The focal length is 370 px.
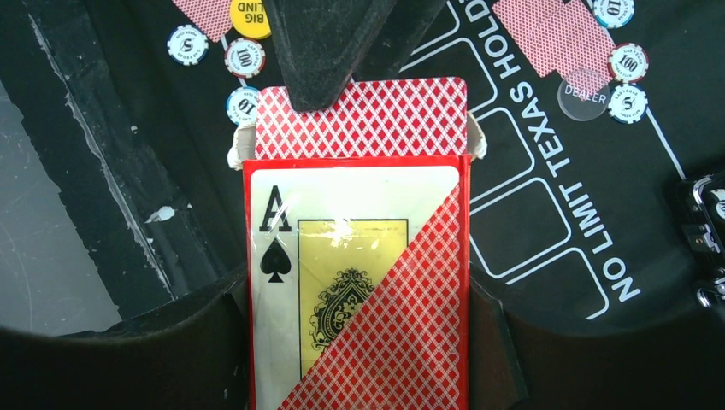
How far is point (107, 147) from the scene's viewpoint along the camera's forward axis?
0.364m

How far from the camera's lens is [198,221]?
36.4 centimetres

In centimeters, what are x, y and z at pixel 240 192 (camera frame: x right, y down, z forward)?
(-12.0, -1.6, 36.4)

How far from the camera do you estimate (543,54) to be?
0.366 m

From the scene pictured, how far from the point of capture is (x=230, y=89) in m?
0.364

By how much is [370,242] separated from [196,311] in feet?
0.154

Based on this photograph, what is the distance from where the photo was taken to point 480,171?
365 mm

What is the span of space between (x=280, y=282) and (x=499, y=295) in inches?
2.34

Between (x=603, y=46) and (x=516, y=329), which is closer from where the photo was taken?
(x=516, y=329)

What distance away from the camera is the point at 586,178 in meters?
0.366

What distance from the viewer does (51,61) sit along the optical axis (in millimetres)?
364

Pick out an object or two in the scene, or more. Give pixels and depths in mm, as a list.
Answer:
- card box (359, 222): 104 mm

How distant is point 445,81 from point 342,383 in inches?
3.56

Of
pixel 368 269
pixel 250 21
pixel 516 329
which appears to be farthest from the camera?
pixel 250 21

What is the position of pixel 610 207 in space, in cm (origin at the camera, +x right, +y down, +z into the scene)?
(24.6, -0.1, 36.6)

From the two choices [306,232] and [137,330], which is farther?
[306,232]

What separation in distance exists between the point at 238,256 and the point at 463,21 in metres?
0.322

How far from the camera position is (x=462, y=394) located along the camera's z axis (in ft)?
0.238
